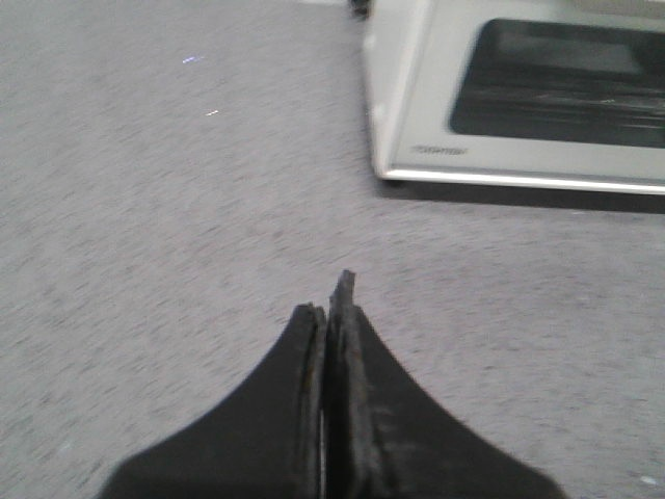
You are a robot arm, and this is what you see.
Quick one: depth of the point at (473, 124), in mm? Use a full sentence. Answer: The point at (473, 124) appears at a camera distance of 371 millimeters.
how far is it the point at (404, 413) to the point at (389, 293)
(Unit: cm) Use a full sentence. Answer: From the point at (404, 413) to the point at (389, 293) it is 28.2 centimeters.
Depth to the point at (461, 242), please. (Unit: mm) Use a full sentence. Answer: The point at (461, 242) has a depth from the camera of 396 millimeters.
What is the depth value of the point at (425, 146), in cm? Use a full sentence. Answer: The depth of the point at (425, 146) is 38.5 centimeters.
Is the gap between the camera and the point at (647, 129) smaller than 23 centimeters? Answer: nope
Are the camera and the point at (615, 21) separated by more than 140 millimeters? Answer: yep
